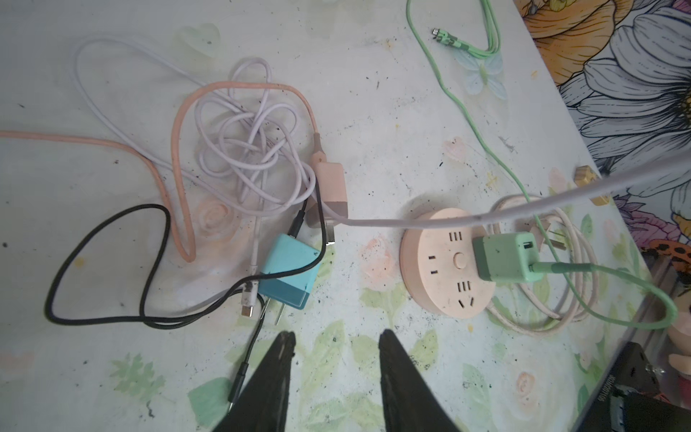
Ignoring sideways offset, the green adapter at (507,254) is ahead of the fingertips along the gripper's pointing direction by 11.2 centimeters.
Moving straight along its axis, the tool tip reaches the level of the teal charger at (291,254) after 9.1 centimeters.
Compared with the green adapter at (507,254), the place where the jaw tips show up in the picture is lower.
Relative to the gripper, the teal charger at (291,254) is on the left.
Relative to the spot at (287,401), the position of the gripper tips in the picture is higher.
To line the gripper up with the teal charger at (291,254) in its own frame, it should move 3.3 centimeters to the left and 2.6 centimeters down.
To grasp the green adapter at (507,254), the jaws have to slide right.
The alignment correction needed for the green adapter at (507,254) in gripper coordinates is 15.4 centimeters to the right and 4.4 centimeters down.
